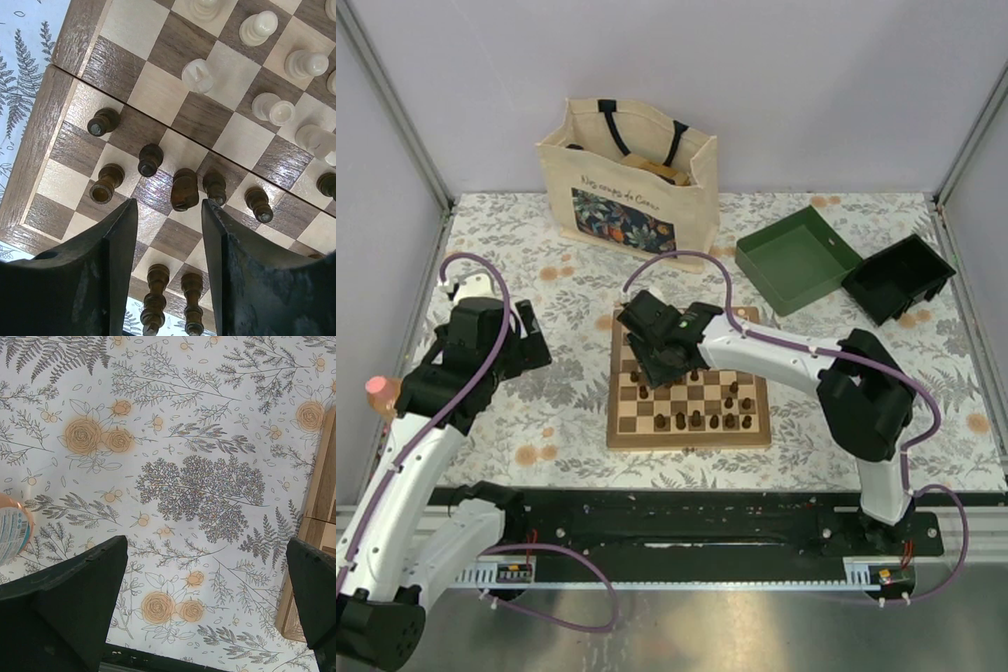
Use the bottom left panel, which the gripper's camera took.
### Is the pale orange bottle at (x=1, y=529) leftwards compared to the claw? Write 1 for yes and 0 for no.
1

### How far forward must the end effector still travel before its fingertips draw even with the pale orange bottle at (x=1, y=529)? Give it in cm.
6.4 cm

